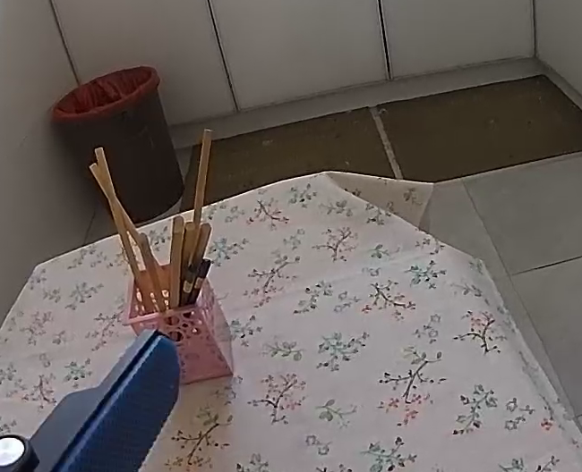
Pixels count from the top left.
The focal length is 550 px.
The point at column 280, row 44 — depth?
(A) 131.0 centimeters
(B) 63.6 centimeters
(A)
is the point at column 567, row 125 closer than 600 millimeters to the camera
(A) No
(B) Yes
(A)
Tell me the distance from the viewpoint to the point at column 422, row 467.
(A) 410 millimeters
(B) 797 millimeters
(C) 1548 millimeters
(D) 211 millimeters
(A)
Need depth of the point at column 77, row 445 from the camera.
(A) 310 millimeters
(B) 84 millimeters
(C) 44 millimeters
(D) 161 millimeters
(B)
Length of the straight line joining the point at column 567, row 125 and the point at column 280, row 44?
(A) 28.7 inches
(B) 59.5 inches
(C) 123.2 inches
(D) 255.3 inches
(A)
